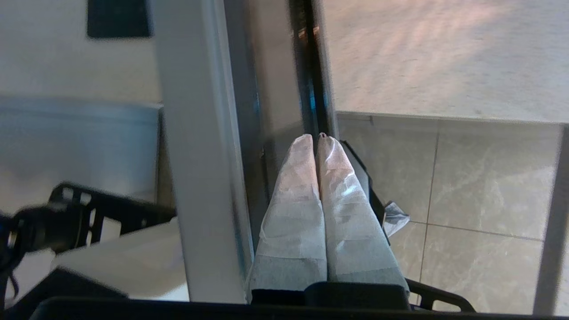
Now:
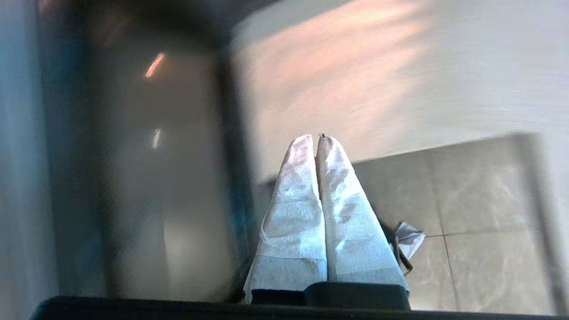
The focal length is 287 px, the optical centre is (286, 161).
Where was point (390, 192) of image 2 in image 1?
[389, 171]
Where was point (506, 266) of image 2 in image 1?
[475, 265]
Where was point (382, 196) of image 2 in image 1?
[381, 173]
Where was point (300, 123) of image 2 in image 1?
[345, 61]
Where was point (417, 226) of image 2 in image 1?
[404, 209]
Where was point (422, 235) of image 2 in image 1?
[407, 219]
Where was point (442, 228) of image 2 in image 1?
[428, 217]
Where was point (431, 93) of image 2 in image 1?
[491, 61]
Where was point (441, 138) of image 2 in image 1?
[485, 110]
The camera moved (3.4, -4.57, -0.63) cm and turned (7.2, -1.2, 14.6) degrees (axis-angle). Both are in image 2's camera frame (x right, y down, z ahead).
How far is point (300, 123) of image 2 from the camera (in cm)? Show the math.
In image 1: (345, 61)
Lens distortion: small
Corrected for the turn = (345, 61) rotated by (-7.2, 1.2, -14.6) degrees = (327, 87)
Parallax in y = 87 - 123 = -36 px
Pixels from centre = 87 - 161 = -74 px
Depth = (focal length · move down - pixels from centre · move ahead) / parallax = (287 · (-4.57) - (-74) · (-0.63)) / (-36) = (-1311.59 - 46.62) / (-36) = -1358.21 / (-36) = 37.7 cm
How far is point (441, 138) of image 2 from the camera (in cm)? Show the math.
In image 1: (485, 110)
Lens distortion: small
Corrected for the turn = (485, 110) rotated by (-7.2, 1.2, -14.6) degrees = (474, 97)
Parallax in y = 97 - 138 = -41 px
Pixels from centre = 97 - 161 = -64 px
Depth = (focal length · move down - pixels from centre · move ahead) / parallax = (287 · (-4.57) - (-64) · (-0.63)) / (-41) = (-1311.59 - 40.32) / (-41) = -1351.91 / (-41) = 33.0 cm
